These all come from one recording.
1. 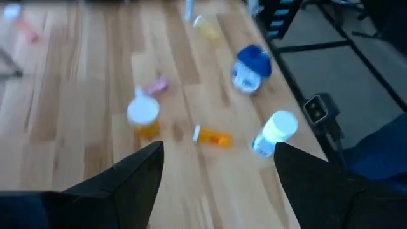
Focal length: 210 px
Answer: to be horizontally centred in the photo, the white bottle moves left.
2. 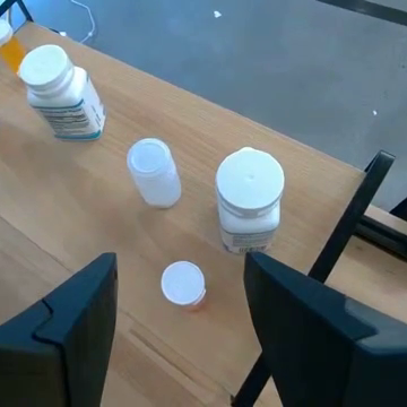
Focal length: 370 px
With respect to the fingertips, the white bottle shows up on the left side of the frame.
